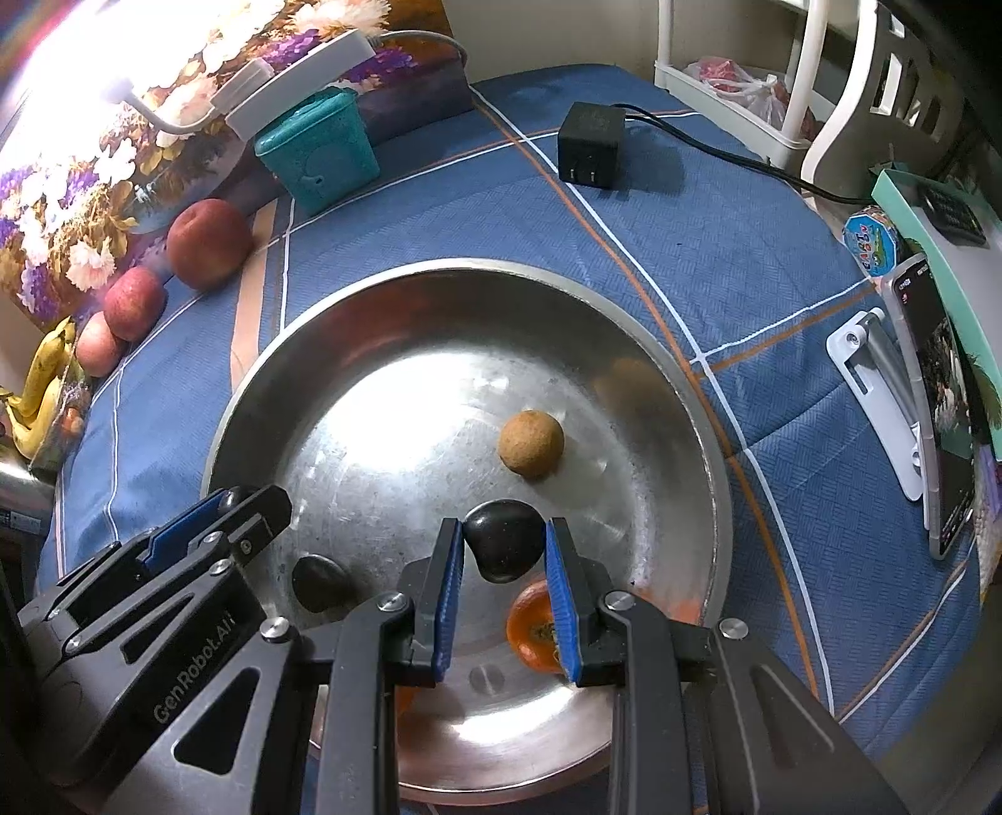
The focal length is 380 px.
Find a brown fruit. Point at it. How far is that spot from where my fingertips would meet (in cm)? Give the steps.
Where the fingertips would meet: at (502, 536), depth ≈ 12.9 cm
Brown fruit: at (531, 442), depth ≈ 14.1 cm
Forward = object depth − fingertip depth = 14.1 − 12.9 = 1.2 cm
Right of the fingertips ≈ 1.1 cm
Down from the fingertips ≈ -3.2 cm
Straight-line distance = √(forward² + right² + down²) = √(1.2² + 1.1² + (-3.2)²) = 3.6 cm
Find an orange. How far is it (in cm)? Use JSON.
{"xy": [533, 633], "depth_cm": 11.4}
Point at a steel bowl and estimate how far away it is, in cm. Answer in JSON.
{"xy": [708, 439], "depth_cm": 12.1}
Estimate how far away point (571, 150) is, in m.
0.184
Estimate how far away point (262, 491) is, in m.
0.127
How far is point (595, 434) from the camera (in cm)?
15.8
